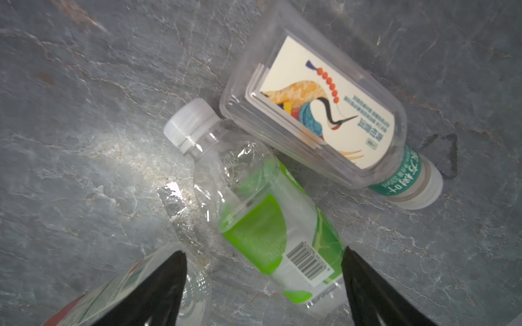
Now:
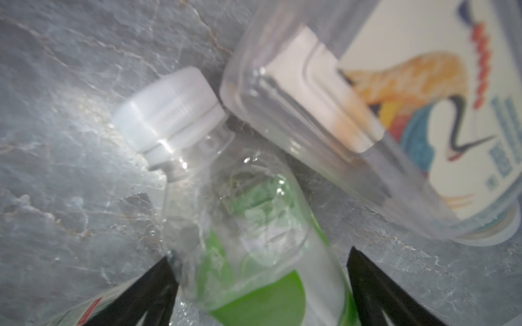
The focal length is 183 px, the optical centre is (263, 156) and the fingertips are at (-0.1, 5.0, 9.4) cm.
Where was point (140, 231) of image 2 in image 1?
[170, 213]
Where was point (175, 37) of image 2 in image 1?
[197, 82]
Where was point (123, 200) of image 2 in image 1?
[160, 188]
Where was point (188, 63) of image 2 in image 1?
[203, 96]
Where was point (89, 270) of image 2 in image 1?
[133, 246]
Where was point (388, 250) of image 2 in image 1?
[365, 231]
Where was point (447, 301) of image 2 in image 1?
[438, 288]
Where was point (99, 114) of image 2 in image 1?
[151, 130]
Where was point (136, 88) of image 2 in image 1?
[173, 112]
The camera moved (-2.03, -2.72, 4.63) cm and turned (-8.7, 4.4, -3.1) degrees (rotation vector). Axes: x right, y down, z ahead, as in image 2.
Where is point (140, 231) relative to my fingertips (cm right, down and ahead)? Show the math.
Same point in image 1: (170, 213)
Lens distortion: small
Corrected for the turn = (170, 213) rotated by (8.7, -4.4, 3.1) degrees = (153, 180)
Disparity in y = 180 - 231 = -51 px
Pixels from centre = 180 - 156 = 24 px
Depth = (focal length * move down - pixels from centre * move ahead) / disparity = (183 * (-2.72) - 24 * 4.63) / (-51) = (-497.76 - 111.12) / (-51) = -608.88 / (-51) = 11.9 cm
Right of the camera ≈ -8.0 cm
Down from the camera ≈ 4.6 cm
From the fingertips = (right, down, depth) - fingertips = (-8.0, 4.6, 11.9) - (-0.1, 5.0, 9.4) = (-7.9, -0.4, 2.5) cm
Would the fingertips close on that exact spot? no
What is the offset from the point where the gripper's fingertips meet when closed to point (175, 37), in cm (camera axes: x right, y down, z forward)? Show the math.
Same point in image 1: (197, 82)
Lens distortion: small
Corrected for the turn = (197, 82) rotated by (8.7, -4.4, 3.1) degrees = (180, 40)
Disparity in x = 180 - 175 = 5 px, too small to triangulate
Depth ≈ 8.2 cm
Right of the camera ≈ -3.9 cm
Down from the camera ≈ -5.0 cm
From the fingertips = (right, down, depth) - fingertips = (-3.9, -5.0, 8.2) - (-0.1, 5.0, 9.4) = (-3.8, -10.0, -1.2) cm
Would the fingertips close on that exact spot? no
